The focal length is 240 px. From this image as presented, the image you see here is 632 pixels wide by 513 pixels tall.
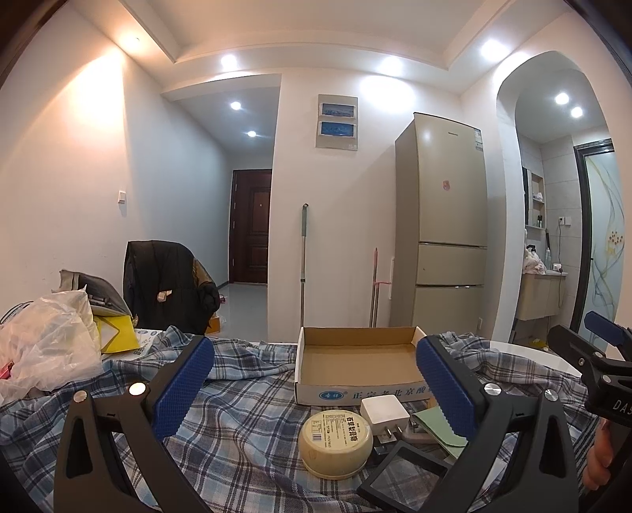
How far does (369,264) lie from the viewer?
178.6 cm

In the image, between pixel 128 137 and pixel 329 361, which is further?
pixel 128 137

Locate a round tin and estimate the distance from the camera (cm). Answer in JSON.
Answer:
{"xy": [335, 442], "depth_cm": 17.7}

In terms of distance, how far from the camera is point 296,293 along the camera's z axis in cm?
180.6

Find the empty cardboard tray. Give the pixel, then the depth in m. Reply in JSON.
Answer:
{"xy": [357, 388], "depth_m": 0.284}

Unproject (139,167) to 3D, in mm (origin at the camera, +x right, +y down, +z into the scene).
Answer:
(-1587, -892, 1627)

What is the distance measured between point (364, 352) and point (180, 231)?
2818mm

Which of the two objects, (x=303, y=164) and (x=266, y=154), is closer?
(x=303, y=164)

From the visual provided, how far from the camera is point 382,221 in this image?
1757 millimetres

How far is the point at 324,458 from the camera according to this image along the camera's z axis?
0.536ft

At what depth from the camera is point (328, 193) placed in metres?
1.74

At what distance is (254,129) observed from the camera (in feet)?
9.85

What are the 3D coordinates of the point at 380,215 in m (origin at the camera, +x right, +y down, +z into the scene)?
(0.490, -0.384, 1.753)

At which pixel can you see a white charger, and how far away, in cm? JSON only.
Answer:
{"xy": [384, 410], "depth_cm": 23.2}

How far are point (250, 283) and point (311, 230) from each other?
9.768 feet

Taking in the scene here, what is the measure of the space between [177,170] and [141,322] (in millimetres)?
1926

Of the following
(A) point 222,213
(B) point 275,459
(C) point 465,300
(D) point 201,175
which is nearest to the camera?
(B) point 275,459

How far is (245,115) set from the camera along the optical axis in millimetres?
2551

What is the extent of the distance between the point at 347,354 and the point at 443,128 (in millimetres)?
1480

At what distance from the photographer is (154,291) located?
1244 millimetres
